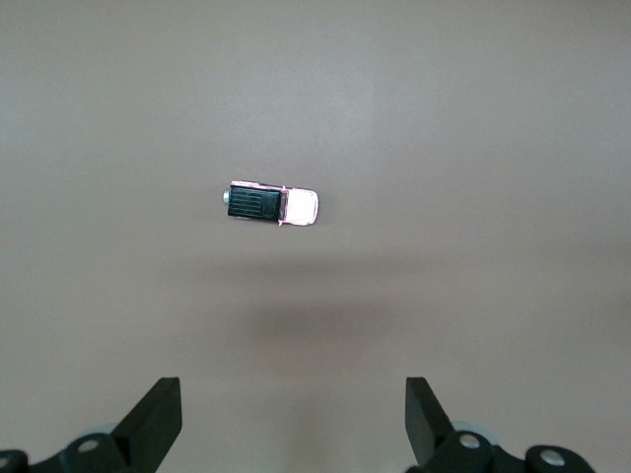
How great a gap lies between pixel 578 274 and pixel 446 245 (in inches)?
8.42

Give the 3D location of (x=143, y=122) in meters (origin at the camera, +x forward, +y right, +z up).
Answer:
(0.546, -0.252, 0.170)

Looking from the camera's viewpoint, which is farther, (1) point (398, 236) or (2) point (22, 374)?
(2) point (22, 374)

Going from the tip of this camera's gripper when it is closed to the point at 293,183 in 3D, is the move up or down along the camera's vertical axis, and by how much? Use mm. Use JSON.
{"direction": "up", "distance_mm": 146}

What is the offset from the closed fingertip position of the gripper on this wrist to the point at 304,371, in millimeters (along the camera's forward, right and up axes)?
(452, -13, -148)

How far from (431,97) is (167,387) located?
1.698 ft

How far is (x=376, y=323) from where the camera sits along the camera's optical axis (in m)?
0.602

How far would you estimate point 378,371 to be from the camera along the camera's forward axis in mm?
616

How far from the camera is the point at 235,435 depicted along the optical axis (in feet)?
2.090

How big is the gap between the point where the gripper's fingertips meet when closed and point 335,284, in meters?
0.427

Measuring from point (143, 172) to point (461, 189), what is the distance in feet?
1.541

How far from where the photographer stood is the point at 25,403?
62.5 centimetres

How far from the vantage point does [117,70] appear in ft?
1.746

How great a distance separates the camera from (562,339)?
1.990ft

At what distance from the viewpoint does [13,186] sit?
0.561 m

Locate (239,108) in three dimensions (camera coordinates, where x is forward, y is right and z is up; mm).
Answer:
(543, -113, 188)

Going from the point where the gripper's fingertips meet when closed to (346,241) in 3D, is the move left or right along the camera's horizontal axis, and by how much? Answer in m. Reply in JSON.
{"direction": "right", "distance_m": 0.053}

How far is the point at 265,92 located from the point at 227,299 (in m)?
0.313

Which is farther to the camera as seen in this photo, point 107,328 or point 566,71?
point 107,328

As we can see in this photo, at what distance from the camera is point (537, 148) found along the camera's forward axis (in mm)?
553

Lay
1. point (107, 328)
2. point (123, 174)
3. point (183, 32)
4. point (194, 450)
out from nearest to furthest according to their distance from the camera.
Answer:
point (183, 32), point (123, 174), point (107, 328), point (194, 450)

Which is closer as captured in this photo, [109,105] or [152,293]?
[109,105]

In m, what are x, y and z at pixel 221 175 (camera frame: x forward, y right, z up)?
(0.560, -0.143, 0.095)

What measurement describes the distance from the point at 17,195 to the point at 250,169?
0.352m

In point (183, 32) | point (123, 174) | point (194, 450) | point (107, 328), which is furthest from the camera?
point (194, 450)

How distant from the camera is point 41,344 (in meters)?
0.607

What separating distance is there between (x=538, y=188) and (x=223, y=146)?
46.9 centimetres
